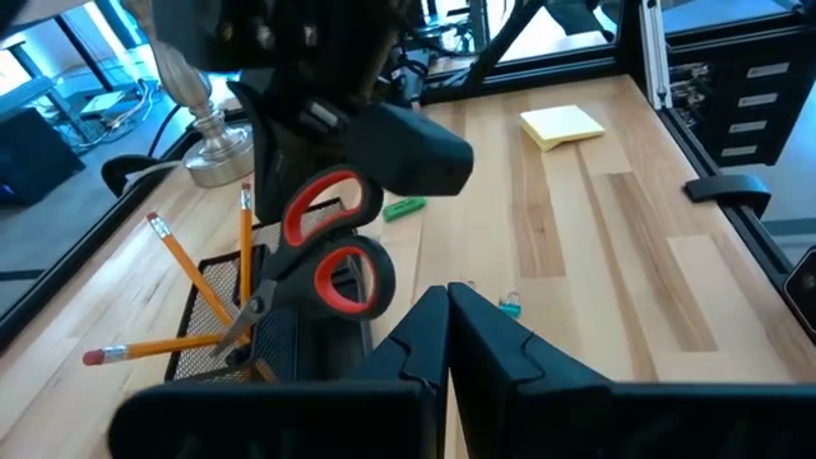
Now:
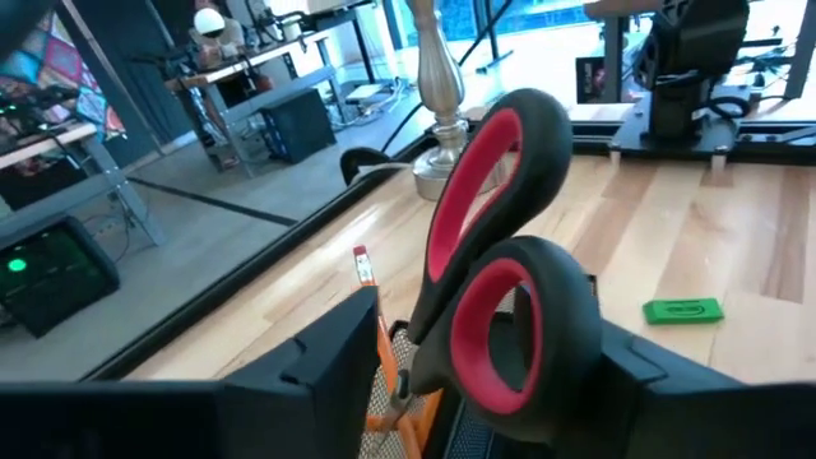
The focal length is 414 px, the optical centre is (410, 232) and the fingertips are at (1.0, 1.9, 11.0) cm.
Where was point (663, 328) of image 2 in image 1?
[394, 221]
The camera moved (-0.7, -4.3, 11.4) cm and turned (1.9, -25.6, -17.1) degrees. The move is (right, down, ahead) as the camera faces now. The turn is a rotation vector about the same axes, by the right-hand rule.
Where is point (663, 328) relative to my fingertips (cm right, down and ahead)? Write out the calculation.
Match in image 1: (394, 221)
Lens distortion: small
With the camera's turn undone = (394, 221) rotated by (-1.9, 25.6, 17.1) degrees = (588, 259)
Disparity in x = 588 − 663 = -75 px
Pixels from centre = 588 − 410 = 178 px
Depth = (focal length × move right − pixels from centre × move ahead) ÷ disparity = (414 × (-0.7) − 178 × 11.4) ÷ (-75) = (-289.8 − 2029.2) ÷ (-75) = -2319 ÷ (-75) = 30.9 cm
Right of the camera ≈ 19.1 cm
Down from the camera ≈ 7.2 cm
From the fingertips = (right, down, depth) − fingertips = (19.1, 7.2, 30.9) − (1.0, 1.9, 11.0) = (18.1, 5.3, 19.9) cm
Between the fingers? no
